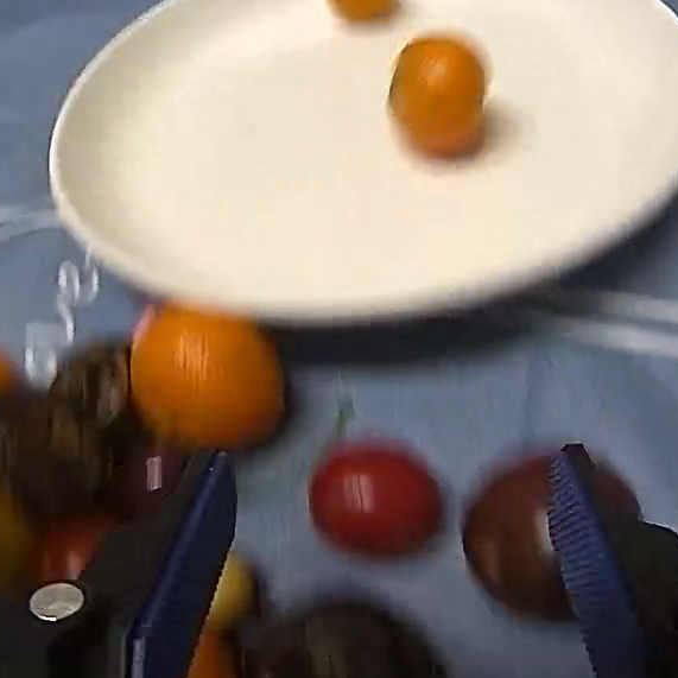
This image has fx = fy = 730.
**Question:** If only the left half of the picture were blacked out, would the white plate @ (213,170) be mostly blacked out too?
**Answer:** yes

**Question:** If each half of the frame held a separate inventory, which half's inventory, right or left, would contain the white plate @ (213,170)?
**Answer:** left

